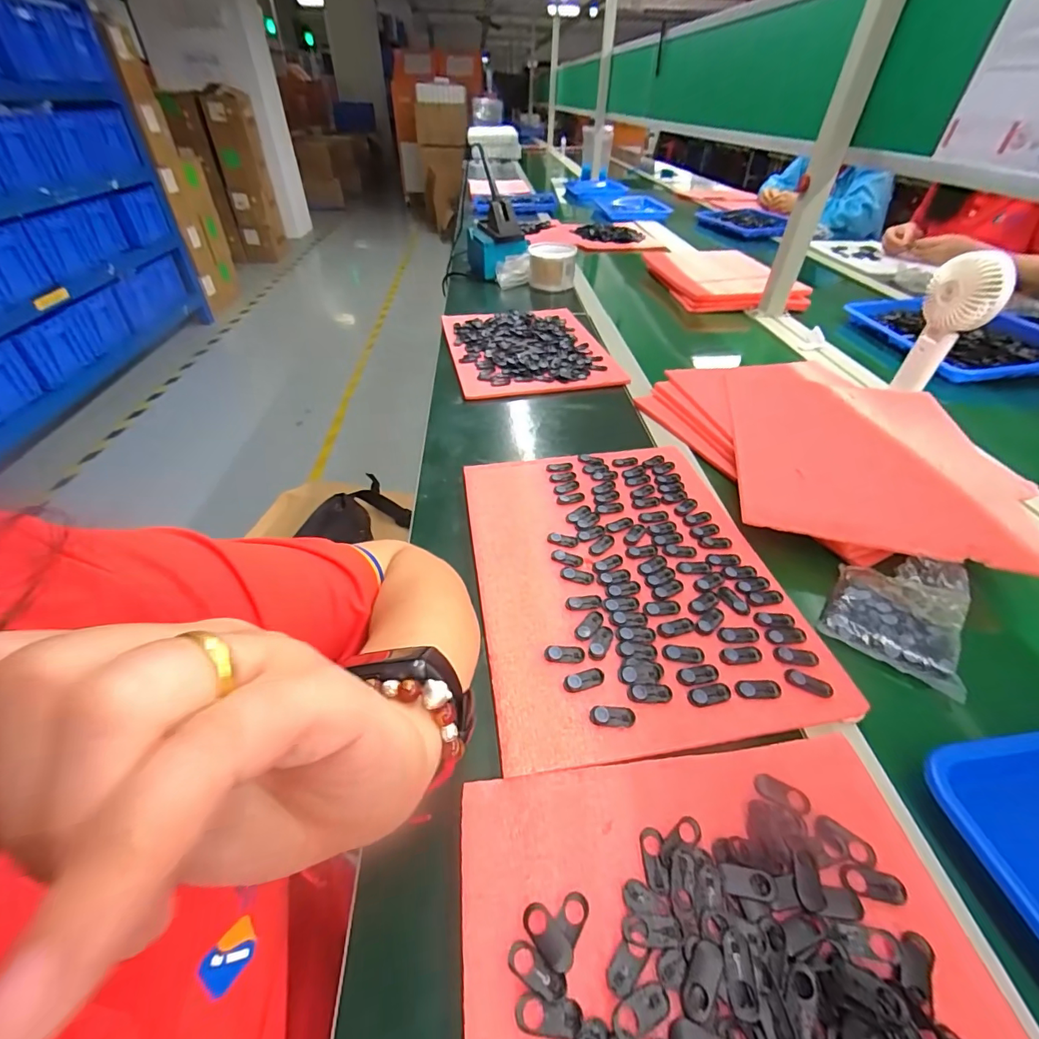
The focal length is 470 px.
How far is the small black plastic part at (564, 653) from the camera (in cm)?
36.8
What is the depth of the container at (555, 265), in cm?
110.3
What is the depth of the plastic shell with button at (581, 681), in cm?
35.1
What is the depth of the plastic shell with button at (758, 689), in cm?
34.4
